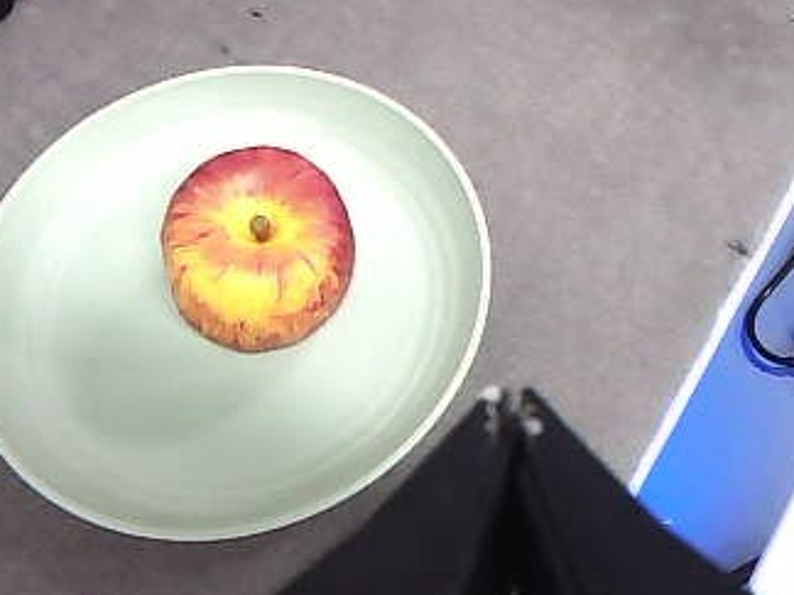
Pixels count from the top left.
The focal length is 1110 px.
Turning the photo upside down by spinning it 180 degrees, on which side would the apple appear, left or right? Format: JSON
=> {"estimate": "right"}
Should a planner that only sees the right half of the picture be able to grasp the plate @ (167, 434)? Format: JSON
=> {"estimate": "no"}
